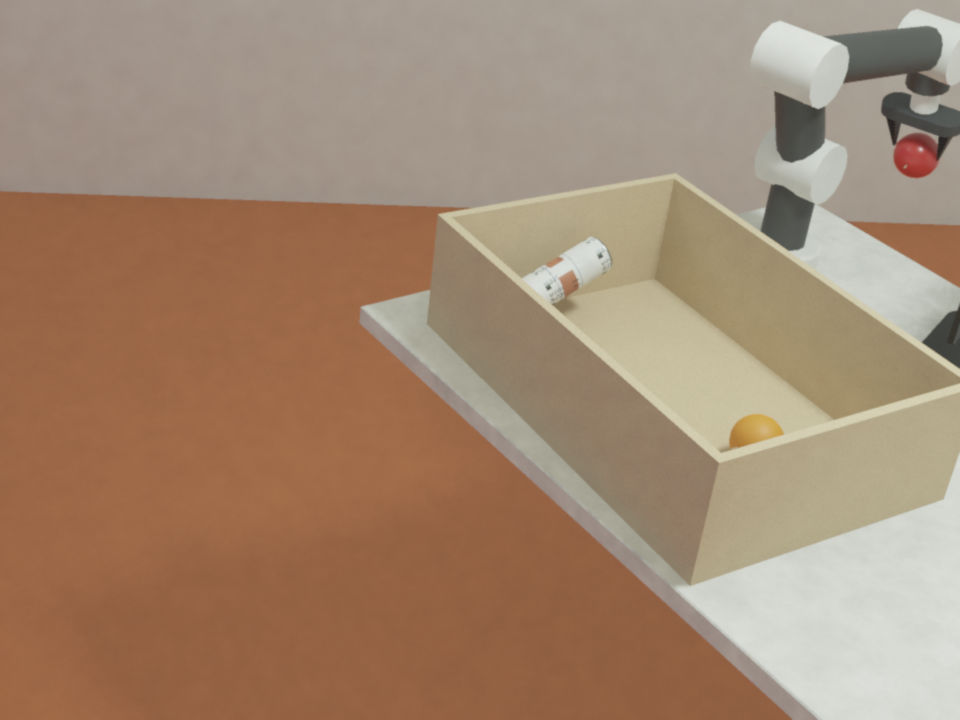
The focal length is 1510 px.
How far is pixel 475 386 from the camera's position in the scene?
6.456 ft

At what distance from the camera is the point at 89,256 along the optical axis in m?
4.01

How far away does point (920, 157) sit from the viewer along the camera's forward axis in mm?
2552

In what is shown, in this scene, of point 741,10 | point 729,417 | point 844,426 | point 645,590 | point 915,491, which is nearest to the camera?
point 844,426

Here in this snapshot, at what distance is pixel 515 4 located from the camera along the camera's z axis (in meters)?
4.18

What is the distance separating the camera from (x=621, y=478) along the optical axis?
1746 mm

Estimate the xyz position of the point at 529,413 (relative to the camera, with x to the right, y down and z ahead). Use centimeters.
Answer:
(6.2, 6.7, 189.7)

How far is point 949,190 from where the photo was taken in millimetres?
4695

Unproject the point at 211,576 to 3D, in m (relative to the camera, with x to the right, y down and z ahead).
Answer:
(-0.533, 0.430, 2.989)

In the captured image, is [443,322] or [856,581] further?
[443,322]

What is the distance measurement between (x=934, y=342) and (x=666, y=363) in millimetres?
419

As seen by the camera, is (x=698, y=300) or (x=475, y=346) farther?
(x=698, y=300)

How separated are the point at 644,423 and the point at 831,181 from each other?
761 mm

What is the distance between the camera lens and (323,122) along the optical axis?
14.076 ft

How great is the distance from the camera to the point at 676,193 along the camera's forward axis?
2180 mm

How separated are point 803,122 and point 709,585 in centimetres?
80.6

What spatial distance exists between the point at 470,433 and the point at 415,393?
199 millimetres
